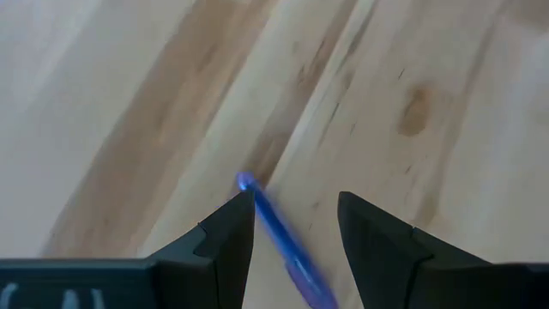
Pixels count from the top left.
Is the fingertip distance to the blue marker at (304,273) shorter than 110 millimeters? yes
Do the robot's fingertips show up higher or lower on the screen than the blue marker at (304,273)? higher
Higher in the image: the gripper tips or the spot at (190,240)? the gripper tips
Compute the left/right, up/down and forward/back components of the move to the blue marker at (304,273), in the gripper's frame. right: 5 millimeters, down: 55 millimeters, forward: 24 millimeters
